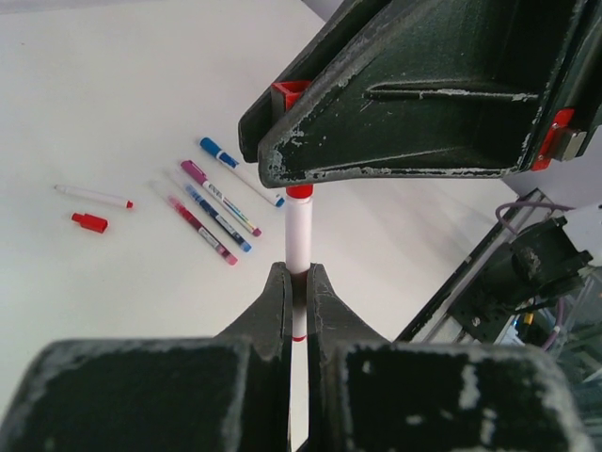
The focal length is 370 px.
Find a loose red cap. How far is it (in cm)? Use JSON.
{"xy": [89, 223], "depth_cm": 39.3}
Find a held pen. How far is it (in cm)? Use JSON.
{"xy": [299, 236], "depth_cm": 12.2}
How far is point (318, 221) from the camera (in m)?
0.51
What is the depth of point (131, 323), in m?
0.36
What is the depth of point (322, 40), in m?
0.10
